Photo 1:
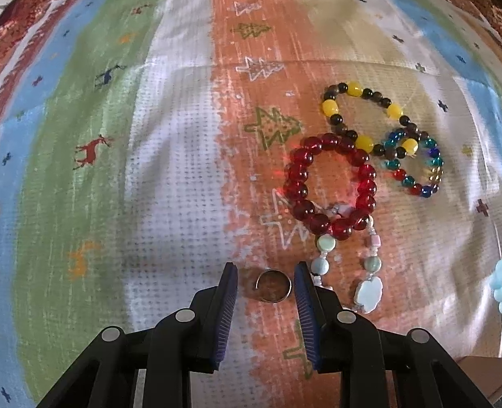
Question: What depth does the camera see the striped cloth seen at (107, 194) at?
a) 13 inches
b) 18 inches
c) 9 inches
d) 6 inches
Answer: d)

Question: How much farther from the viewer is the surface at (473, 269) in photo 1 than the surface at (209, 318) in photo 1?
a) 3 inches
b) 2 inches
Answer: b)

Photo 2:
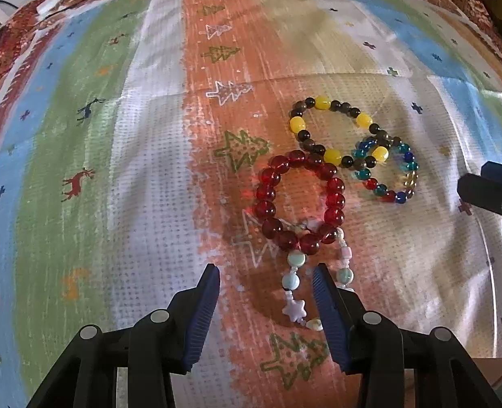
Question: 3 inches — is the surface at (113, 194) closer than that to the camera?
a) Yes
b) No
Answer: b)

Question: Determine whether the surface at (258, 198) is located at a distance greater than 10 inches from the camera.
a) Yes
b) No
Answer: b)

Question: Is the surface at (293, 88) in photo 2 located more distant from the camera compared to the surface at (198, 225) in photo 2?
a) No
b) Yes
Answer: b)

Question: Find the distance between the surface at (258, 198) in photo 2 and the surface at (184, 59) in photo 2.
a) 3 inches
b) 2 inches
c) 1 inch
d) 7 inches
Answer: d)

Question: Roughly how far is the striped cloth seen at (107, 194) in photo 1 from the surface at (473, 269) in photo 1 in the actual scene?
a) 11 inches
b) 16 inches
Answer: a)

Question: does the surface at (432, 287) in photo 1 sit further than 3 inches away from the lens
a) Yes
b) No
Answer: a)

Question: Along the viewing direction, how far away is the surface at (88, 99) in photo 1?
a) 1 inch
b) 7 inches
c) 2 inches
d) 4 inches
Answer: b)

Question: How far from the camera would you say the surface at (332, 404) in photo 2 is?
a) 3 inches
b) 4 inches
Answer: b)

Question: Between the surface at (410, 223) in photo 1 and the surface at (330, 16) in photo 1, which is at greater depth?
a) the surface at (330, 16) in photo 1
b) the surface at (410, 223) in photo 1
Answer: a)

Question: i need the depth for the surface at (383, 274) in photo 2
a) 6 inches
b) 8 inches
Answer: a)

